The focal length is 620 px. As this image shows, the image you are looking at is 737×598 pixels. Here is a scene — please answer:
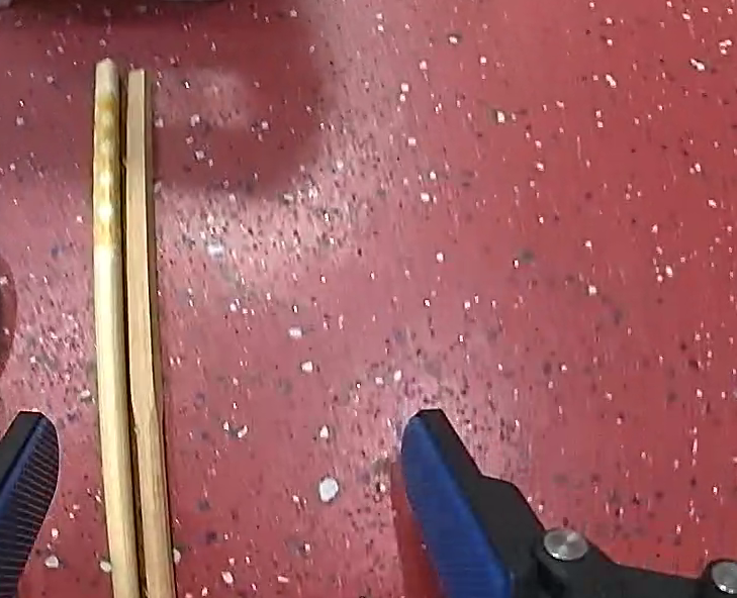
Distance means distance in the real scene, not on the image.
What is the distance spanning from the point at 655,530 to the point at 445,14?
175mm

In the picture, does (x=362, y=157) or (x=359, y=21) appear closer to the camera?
(x=362, y=157)

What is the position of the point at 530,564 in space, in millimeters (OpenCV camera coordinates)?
(24, 37, 81)

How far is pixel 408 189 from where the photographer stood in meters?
0.17

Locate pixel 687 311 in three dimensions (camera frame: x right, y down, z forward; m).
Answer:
(0.090, 0.005, 0.157)

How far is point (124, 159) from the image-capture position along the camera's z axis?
17.8 centimetres

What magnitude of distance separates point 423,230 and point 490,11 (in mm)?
97

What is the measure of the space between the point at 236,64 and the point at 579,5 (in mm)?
131

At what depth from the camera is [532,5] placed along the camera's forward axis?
20.6cm

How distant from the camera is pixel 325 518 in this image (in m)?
0.14

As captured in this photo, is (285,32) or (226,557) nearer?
(226,557)

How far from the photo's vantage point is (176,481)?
14.1cm

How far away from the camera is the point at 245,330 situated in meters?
0.16

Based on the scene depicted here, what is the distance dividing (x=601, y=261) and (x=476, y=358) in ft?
0.15

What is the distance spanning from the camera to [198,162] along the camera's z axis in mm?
180

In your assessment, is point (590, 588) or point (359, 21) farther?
point (359, 21)

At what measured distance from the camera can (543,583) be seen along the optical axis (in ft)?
0.26

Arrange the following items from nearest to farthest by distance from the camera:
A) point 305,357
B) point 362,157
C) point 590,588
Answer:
point 590,588, point 305,357, point 362,157

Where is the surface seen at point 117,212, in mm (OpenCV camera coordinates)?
(-71, -25, 167)

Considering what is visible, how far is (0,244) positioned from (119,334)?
0.06 meters

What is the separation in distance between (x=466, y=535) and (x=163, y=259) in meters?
0.12

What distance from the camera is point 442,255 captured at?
16.5 cm

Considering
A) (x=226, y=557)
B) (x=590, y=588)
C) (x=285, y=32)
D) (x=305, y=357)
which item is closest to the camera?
(x=590, y=588)
